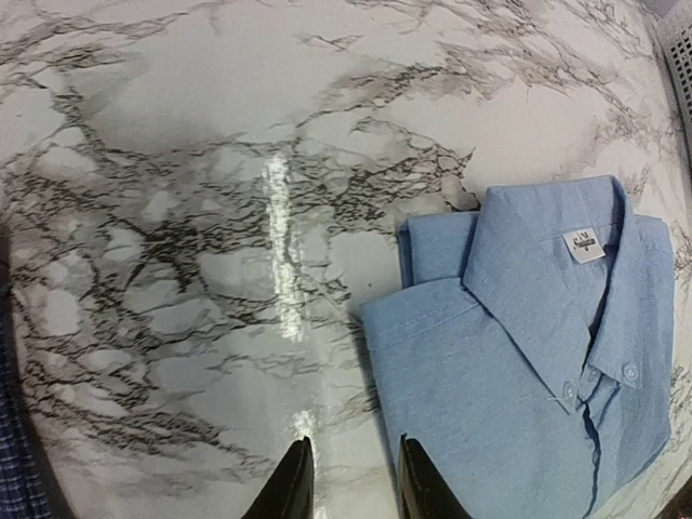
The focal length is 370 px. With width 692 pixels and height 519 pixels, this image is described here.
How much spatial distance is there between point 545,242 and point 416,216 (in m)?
0.07

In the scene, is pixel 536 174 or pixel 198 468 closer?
pixel 198 468

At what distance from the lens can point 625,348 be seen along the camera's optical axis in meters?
0.19

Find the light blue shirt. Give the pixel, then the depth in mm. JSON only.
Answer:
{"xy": [519, 357], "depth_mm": 162}

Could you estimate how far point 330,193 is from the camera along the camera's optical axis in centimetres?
16.7

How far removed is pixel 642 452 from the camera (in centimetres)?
19.4

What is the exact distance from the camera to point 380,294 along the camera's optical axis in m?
0.17

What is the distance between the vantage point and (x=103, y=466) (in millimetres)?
128

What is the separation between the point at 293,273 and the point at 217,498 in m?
0.12

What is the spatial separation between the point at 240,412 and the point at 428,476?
0.11 m

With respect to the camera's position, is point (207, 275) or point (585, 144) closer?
point (207, 275)

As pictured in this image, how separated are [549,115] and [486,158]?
0.08 m

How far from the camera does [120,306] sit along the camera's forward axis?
0.14 meters

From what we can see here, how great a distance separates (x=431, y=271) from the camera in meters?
0.16

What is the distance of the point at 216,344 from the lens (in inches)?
5.86

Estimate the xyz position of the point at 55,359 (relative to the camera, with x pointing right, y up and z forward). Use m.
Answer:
(-0.136, -0.042, 0.125)

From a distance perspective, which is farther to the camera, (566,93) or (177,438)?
(566,93)

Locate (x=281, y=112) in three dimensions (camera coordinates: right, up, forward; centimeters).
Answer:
(-3.4, 7.3, 16.0)
